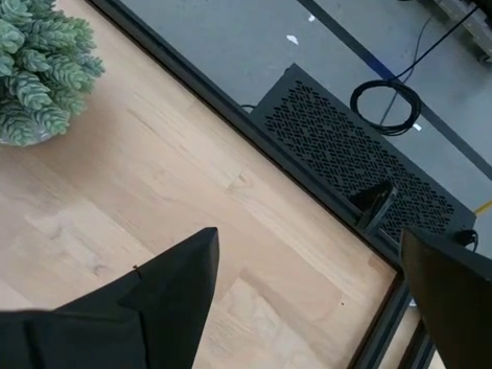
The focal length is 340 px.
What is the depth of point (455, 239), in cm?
81.1
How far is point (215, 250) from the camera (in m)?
0.100
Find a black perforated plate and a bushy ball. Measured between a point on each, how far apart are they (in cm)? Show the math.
Black perforated plate: pixel (308, 121), depth ≈ 78.2 cm
Bushy ball: pixel (20, 67), depth ≈ 24.8 cm
Gap across the image ≈ 26.6 cm
Depth gap = 78.2 − 24.8 = 53.4 cm
Distance = √(gap across the image² + depth gap²) = √(26.6² + 53.4²) = 59.7 cm
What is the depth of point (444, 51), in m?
1.795
